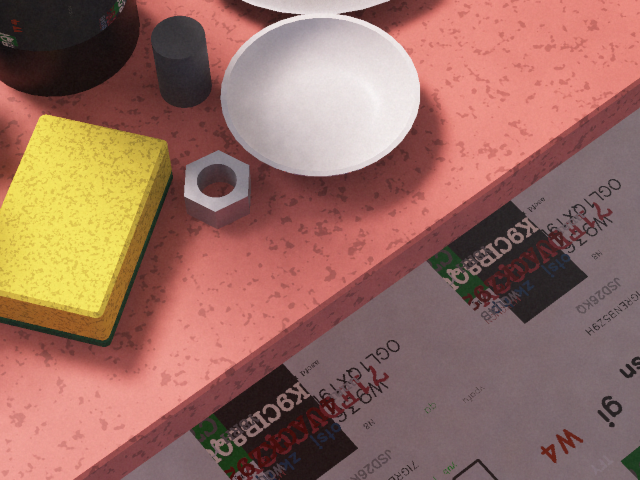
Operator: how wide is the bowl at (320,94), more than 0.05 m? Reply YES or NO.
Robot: YES
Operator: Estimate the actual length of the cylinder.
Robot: The overall length of the cylinder works out to 0.050 m.
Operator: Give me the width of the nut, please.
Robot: The width of the nut is 0.033 m.
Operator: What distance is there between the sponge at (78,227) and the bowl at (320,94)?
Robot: Going straight from the sponge at (78,227) to the bowl at (320,94) covers 0.155 m.
